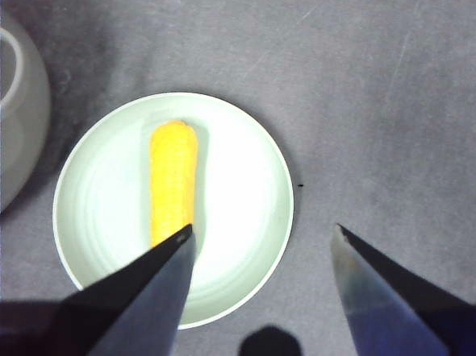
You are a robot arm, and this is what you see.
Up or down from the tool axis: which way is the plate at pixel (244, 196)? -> down
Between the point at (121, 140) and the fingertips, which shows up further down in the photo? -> the fingertips
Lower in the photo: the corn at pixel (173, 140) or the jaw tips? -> the jaw tips
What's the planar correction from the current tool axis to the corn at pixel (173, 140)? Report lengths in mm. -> left by 77 mm, down by 21 mm
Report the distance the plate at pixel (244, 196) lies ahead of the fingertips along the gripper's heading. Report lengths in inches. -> approximately 7.4 in
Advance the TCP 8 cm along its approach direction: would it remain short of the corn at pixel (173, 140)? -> yes
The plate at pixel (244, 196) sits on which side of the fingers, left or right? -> left
